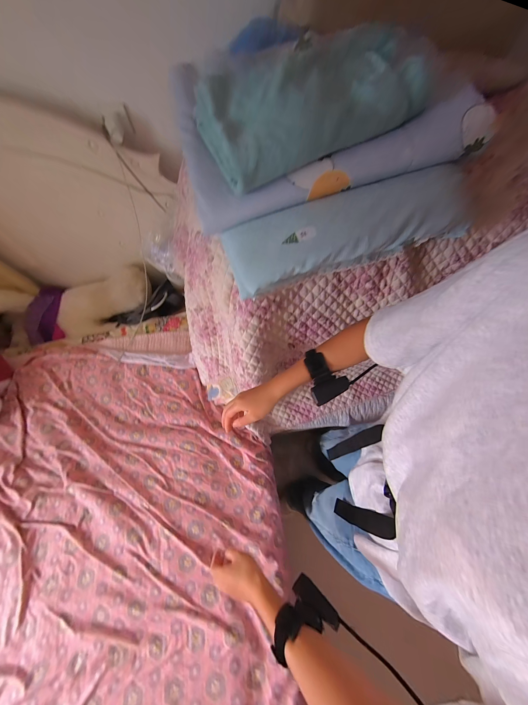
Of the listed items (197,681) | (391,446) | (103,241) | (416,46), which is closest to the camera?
(391,446)

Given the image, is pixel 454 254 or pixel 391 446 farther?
pixel 454 254

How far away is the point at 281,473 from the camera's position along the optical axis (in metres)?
1.826

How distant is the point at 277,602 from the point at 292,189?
639 millimetres

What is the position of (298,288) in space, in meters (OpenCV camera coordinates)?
(0.077, -0.144, 0.521)

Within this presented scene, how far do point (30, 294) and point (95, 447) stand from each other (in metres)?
0.870

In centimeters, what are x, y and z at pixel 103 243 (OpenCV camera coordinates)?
(-73.8, -49.9, 106.1)

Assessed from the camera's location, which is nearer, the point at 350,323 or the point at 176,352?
the point at 350,323

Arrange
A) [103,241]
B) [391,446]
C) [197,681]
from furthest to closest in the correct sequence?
[103,241] > [197,681] > [391,446]

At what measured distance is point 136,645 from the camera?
2.006ft

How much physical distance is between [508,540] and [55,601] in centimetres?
107.1

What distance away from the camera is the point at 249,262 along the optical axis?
15.86 inches

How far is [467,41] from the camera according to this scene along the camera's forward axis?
19.30 inches

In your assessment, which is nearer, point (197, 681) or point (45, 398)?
point (197, 681)

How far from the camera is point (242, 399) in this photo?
1.423 feet

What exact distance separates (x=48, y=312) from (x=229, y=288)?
3.958ft

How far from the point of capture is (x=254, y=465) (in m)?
0.788

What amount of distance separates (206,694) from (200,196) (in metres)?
1.126

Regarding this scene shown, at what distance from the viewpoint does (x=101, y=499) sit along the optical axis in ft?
2.453

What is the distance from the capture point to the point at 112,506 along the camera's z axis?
73.9 cm

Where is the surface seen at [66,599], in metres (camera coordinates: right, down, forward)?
(-0.556, 0.697, 0.651)

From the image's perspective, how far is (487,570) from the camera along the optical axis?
150 mm

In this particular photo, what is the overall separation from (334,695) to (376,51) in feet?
2.679
